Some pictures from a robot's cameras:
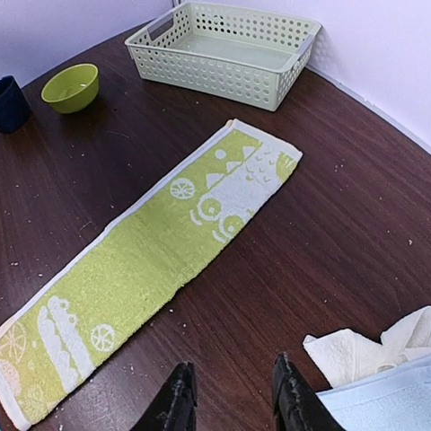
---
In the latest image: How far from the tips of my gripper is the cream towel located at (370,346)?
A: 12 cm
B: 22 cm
B

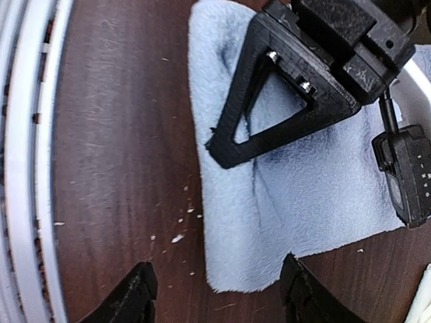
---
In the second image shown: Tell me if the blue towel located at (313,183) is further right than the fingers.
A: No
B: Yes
B

